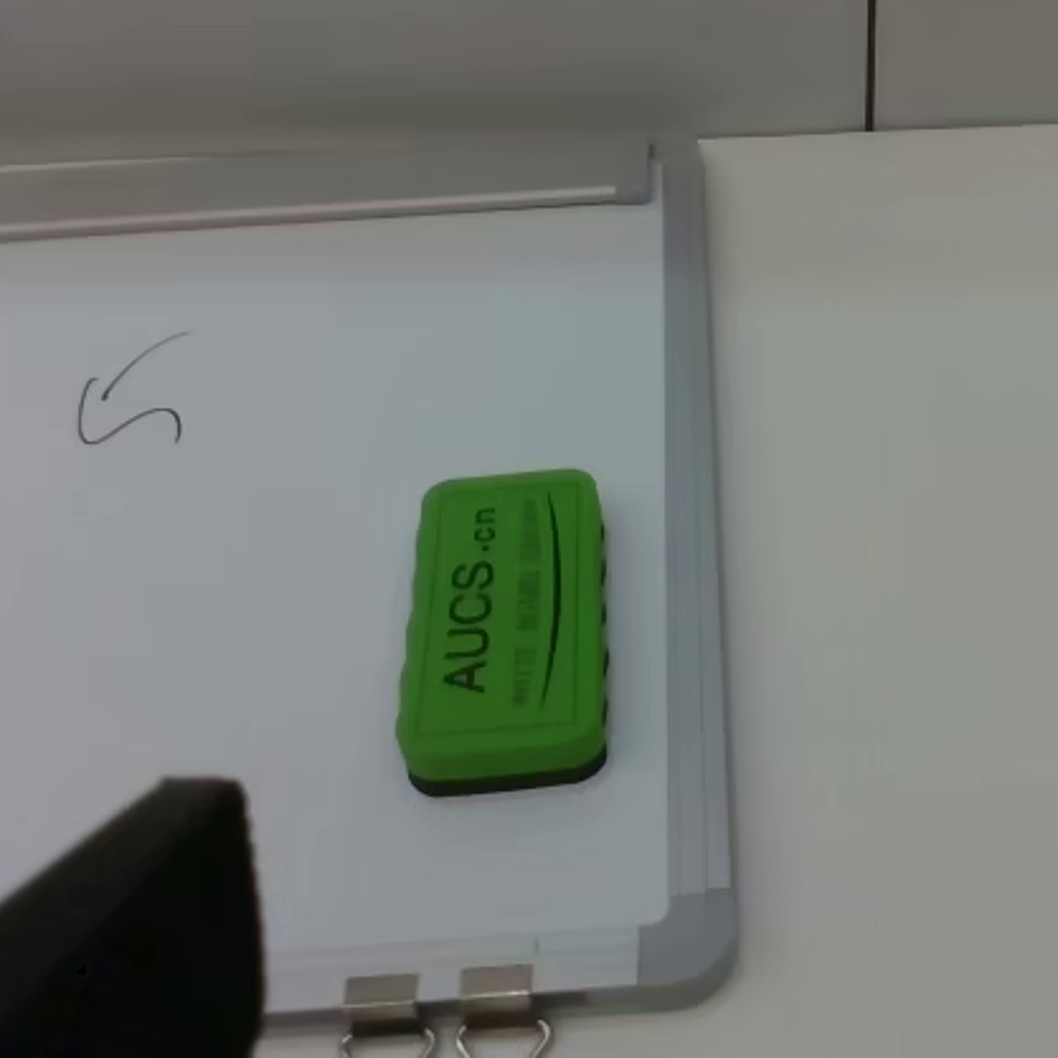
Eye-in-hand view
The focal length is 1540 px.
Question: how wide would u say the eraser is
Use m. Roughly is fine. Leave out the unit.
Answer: 0.06

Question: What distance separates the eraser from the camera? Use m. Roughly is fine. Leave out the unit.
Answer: 0.45

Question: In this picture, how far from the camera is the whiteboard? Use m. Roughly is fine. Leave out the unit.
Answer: 0.49

